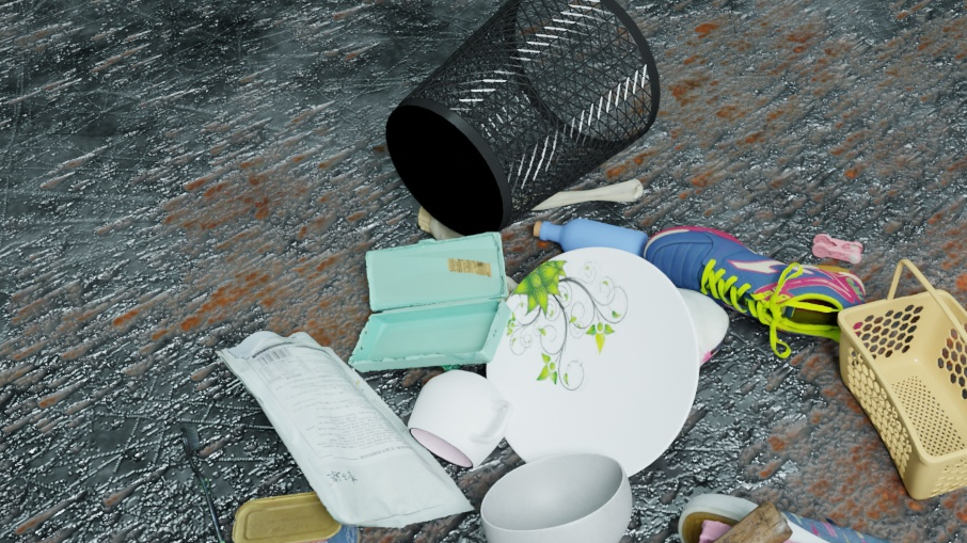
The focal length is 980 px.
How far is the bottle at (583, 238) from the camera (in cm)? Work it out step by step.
Edge pixels: (533, 232), (647, 239)
Real size across the view ≈ 13.1 cm
Apparent size = √((647 - 533)² + (239 - 232)²) = 114 px
Depth = focal length × real size / apparent size = 980 × 13.1 / 114 = 112.6 cm
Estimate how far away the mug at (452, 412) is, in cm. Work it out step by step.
Edge pixels: (418, 395), (503, 438)
Real size across the view ≈ 9.0 cm
Apparent size = √((503 - 418)² + (438 - 395)²) = 95 px
Depth = focal length × real size / apparent size = 980 × 9.0 / 95 = 92.8 cm
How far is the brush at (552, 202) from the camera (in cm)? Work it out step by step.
Edge pixels: (418, 226), (642, 195)
Real size across the view ≈ 26.9 cm
Apparent size = √((642 - 418)² + (226 - 195)²) = 226 px
Depth = focal length × real size / apparent size = 980 × 26.9 / 226 = 116.6 cm
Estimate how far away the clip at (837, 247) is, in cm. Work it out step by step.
Edge pixels: (812, 244), (862, 253)
Real size across the view ≈ 5.9 cm
Apparent size = √((862 - 812)² + (253 - 244)²) = 51 px
Depth = focal length × real size / apparent size = 980 × 5.9 / 51 = 113.4 cm
